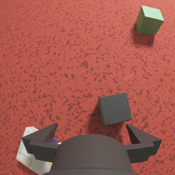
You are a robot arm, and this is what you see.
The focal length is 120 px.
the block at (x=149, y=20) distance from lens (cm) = 14.8
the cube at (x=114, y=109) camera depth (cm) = 12.2
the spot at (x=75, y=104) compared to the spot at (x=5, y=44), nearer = spot at (x=75, y=104)
